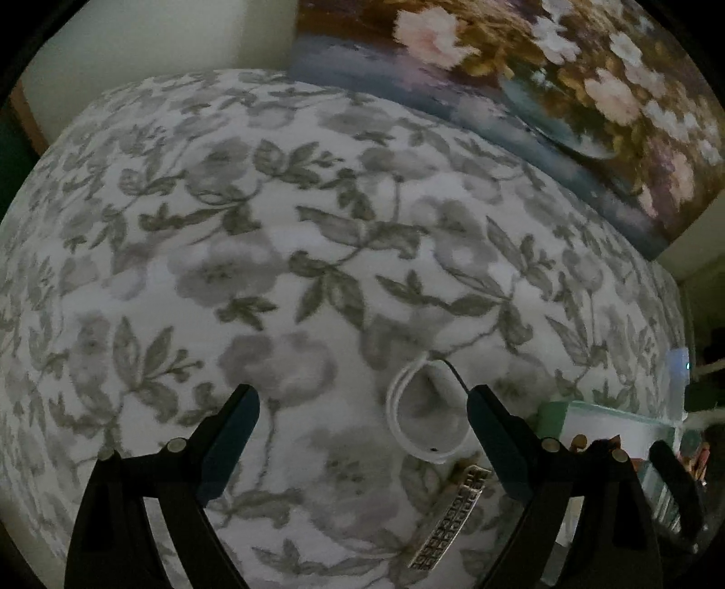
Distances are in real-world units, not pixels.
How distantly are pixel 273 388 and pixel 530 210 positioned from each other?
0.267m

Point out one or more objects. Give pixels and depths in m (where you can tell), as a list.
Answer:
- white ring-shaped band (424, 415)
- flat patterned metal bar (451, 517): 0.125 m

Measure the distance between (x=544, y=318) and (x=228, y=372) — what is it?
0.229 meters

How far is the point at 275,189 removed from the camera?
0.188 meters

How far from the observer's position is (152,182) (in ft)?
0.585

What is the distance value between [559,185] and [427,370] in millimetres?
289

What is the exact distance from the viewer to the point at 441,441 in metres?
0.152

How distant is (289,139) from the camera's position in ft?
0.678

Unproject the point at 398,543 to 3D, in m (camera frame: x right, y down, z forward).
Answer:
(0.024, 0.147, 0.129)

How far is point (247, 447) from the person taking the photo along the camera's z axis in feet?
0.449

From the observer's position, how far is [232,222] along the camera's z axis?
0.574ft

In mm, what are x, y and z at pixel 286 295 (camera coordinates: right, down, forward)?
(-46, -10, 166)

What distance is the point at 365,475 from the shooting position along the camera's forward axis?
14.1 centimetres

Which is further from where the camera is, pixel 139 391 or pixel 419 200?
pixel 419 200

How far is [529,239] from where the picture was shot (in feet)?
0.687

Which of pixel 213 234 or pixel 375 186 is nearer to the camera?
pixel 213 234

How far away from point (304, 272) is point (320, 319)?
0.032 meters

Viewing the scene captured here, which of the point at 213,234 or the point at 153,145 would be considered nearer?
the point at 213,234
